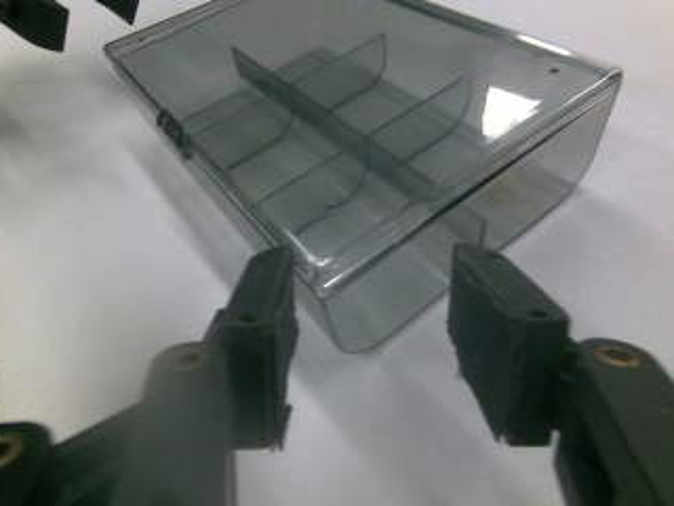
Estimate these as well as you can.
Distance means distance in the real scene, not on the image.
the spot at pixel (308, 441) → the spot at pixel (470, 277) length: 0.080m
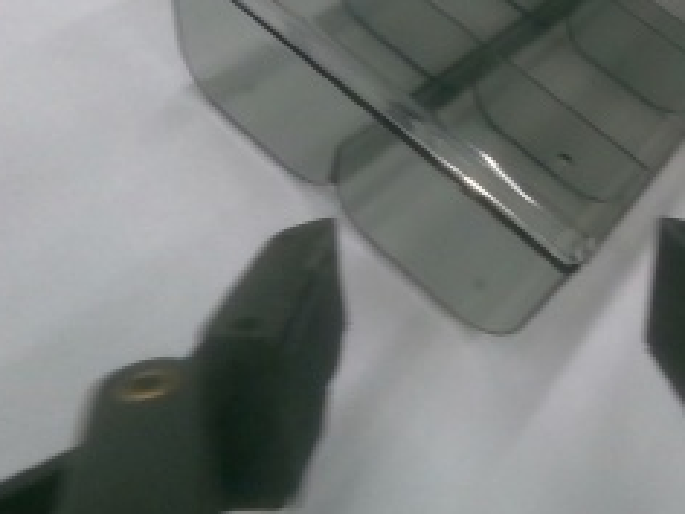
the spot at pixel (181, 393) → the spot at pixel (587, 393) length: 0.119m
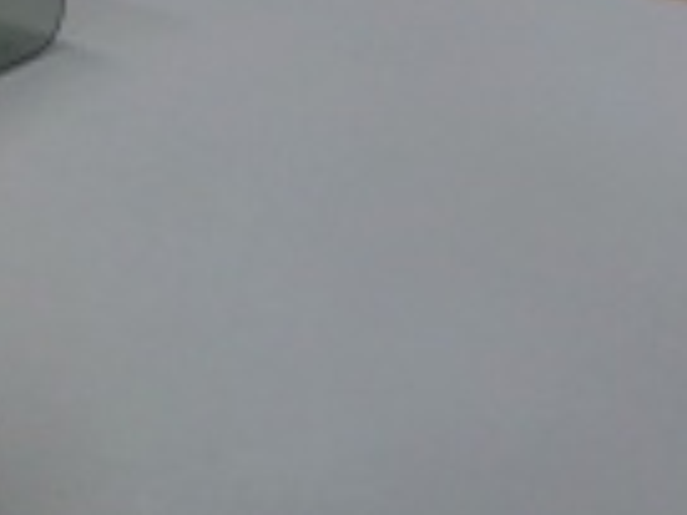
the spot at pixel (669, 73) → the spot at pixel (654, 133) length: 0.043m
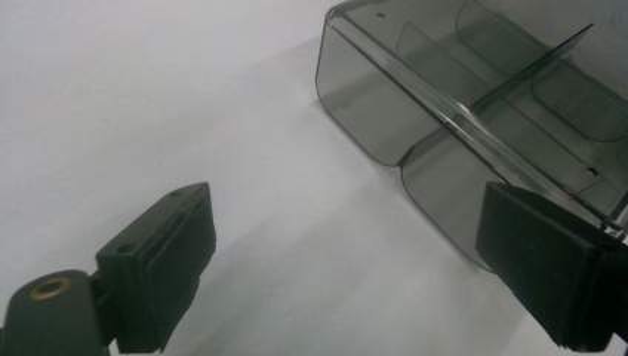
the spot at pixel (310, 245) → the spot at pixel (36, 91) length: 0.144m
